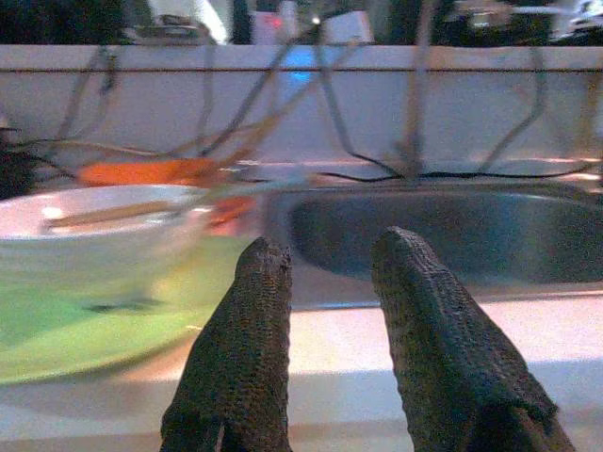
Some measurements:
<question>Camera-to-spot at pixel x=37, y=334 range?</question>
<answer>9.2in</answer>
<question>How far back from the lens is the spot at pixel x=546, y=176?</question>
<answer>28.6in</answer>
<question>In this picture, how far from the camera is the spot at pixel x=264, y=379?</question>
<answer>2.4in</answer>
<question>Does the spot at pixel x=116, y=330 appear closer to the camera than the spot at pixel x=150, y=178 in this picture? Return a boolean.</question>
<answer>True</answer>
<question>Checking: how far is the spot at pixel x=131, y=141 from my camera right now?</question>
<answer>25.6in</answer>
<question>Find the real distance, not the image one, between the spot at pixel x=125, y=423 and the spot at pixel x=546, y=176.</question>
<answer>31.3in</answer>
<question>What's the straight distance from the spot at pixel x=116, y=330 over to the spot at pixel x=37, y=334?</question>
<answer>1.9in</answer>
